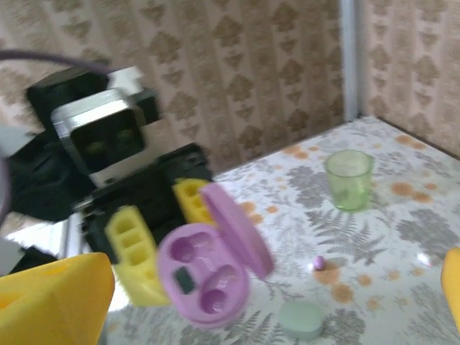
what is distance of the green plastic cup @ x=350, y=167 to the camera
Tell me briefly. The green plastic cup @ x=350, y=167 lies at roughly 60.9 cm from the camera.
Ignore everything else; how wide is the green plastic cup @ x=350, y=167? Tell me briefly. Width-wise, the green plastic cup @ x=350, y=167 comes in at 7.2 cm.
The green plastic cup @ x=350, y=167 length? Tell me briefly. Tip to tip, the green plastic cup @ x=350, y=167 measures about 11.0 cm.
